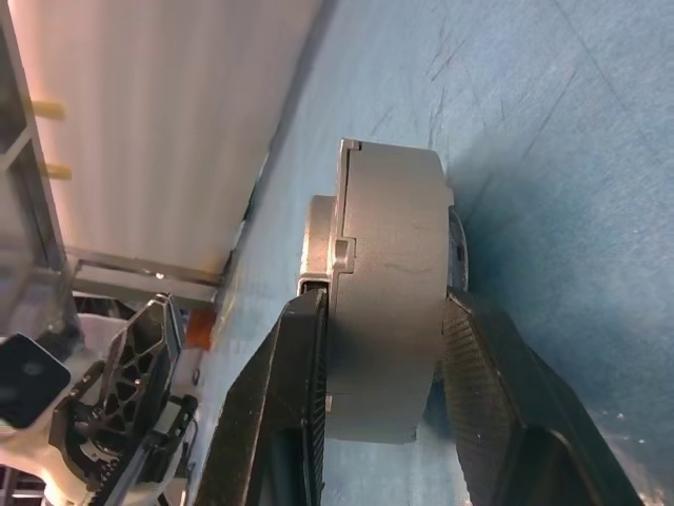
Q1. For the spot at (x=310, y=132) and the spot at (x=478, y=174), whose distance to the camera is larger? Format: JSON
A1. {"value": "spot at (x=310, y=132)"}

Q2. For the spot at (x=520, y=65) and the spot at (x=50, y=202), whose distance to the camera is larger? Format: JSON
A2. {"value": "spot at (x=50, y=202)"}

Q3. For the spot at (x=292, y=58) and the spot at (x=255, y=221), whose distance to the camera is larger? Format: JSON
A3. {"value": "spot at (x=255, y=221)"}

Q4. What's the camera depth reading for the spot at (x=113, y=93), in inches? Format: JSON
A4. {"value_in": 27.5}

